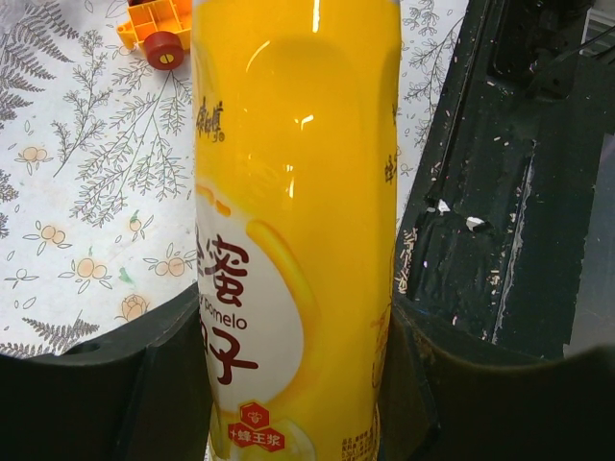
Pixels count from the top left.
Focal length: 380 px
is the yellow bottle at x=292, y=162 closer than 4 cm to the camera
Yes or no? No.
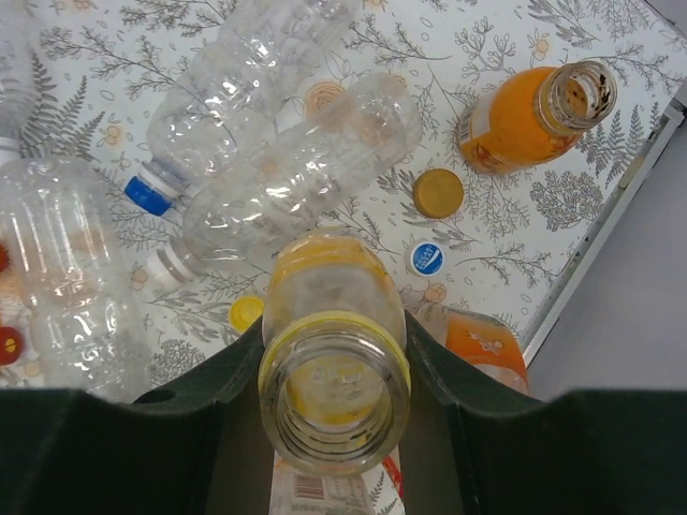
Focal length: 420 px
is the spot at pixel x=464, y=349 closer than 10 cm to the camera
Yes or no? No.
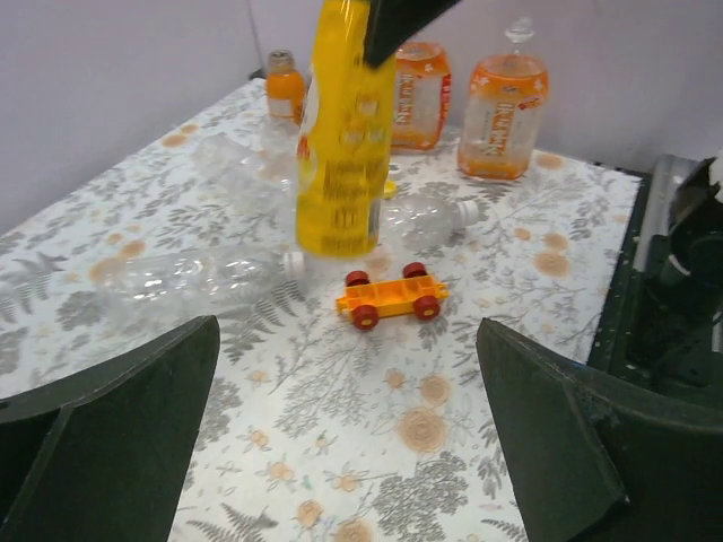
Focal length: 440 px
is the spot at pixel x=644, y=459 closer than 10 cm to the camera
Yes or no? Yes.
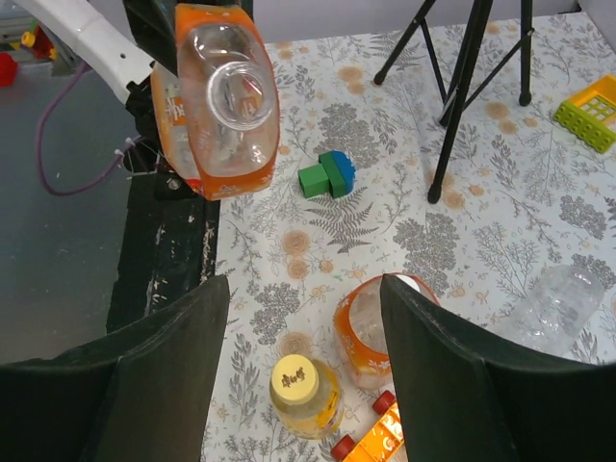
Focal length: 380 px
is the toy car at x=370, y=442 closer than 30 cm to the camera
Yes or no? No.
